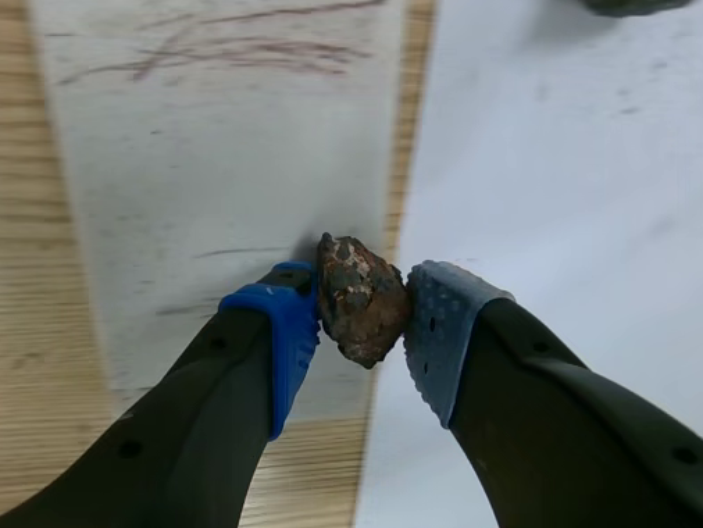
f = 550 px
If I drew a straight line from the white paper at (589,198) to the mineral at (360,299), how long would it be?
around 58 millimetres
Which one is more in the foreground, the white paper or the streak plate?
the streak plate
Find the true width of the mineral.
around 25 millimetres
What is the distance between the camera and the mineral?
around 123 millimetres
